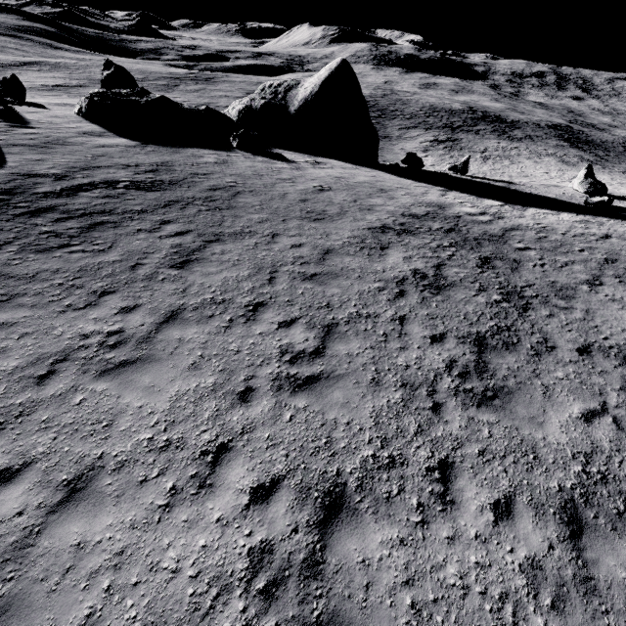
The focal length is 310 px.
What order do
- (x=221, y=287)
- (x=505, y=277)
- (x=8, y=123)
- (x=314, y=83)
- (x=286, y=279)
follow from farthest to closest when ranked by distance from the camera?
(x=314, y=83) > (x=8, y=123) > (x=505, y=277) > (x=286, y=279) > (x=221, y=287)

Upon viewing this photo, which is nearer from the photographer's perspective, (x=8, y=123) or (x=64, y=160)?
(x=64, y=160)

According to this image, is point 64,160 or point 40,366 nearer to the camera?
point 40,366

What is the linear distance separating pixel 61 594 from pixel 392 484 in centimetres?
494

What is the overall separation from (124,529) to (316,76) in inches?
1197

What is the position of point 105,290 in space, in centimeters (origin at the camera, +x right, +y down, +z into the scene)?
(-571, -63, 860)

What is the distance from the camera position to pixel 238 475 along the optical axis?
17.7ft

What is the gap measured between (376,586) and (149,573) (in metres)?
3.17

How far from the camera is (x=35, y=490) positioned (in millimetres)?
4922

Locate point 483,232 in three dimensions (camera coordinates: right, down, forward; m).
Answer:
(7.73, -3.65, 14.17)

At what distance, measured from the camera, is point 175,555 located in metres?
4.49

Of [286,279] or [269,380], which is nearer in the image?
[269,380]

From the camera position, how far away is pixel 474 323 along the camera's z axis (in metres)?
9.13

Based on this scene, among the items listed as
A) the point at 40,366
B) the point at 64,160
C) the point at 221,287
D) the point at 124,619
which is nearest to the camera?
the point at 124,619

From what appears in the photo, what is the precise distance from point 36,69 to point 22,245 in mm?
73779

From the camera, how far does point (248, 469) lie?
5.48m

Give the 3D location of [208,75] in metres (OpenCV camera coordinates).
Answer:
(-22.24, -50.63, 66.81)

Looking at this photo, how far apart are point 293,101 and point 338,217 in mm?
17458

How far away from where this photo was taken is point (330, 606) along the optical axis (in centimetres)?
423

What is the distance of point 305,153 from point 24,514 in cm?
2538

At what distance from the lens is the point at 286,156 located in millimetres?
20906

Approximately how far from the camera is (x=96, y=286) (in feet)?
28.5

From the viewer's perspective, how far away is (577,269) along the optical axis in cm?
1228
